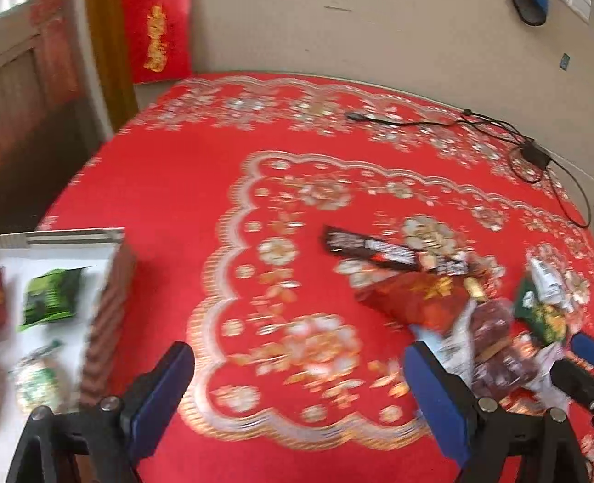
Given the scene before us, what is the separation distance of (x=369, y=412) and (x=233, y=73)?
0.596 m

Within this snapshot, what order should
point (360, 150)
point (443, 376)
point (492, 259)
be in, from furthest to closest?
point (360, 150), point (492, 259), point (443, 376)

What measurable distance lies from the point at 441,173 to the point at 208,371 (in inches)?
13.16

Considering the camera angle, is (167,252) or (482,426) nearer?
(482,426)

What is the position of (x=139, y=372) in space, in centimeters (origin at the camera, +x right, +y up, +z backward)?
(-10.4, -8.3, -14.9)

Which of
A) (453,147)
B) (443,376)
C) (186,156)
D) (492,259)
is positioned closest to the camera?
(443,376)

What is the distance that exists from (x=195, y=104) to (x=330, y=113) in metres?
0.210

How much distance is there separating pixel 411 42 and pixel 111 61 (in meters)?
0.627

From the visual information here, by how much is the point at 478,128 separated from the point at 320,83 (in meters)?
0.326

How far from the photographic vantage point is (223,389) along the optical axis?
0.492 ft

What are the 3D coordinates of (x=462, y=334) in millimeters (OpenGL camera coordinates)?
(105, -56, -148)

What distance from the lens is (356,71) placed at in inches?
19.86

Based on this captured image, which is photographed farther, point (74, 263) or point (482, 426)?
point (74, 263)

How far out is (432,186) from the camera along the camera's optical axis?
298mm

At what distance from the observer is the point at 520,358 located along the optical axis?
140 millimetres

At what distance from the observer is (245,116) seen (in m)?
0.362

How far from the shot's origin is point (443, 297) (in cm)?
14.7

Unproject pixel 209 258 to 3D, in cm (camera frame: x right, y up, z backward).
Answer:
(-6.7, -1.2, -21.0)

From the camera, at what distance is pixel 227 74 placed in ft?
1.605

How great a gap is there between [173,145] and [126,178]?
0.074 meters

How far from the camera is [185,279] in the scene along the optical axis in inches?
7.73

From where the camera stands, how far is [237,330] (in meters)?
0.176

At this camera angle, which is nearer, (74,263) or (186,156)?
(74,263)
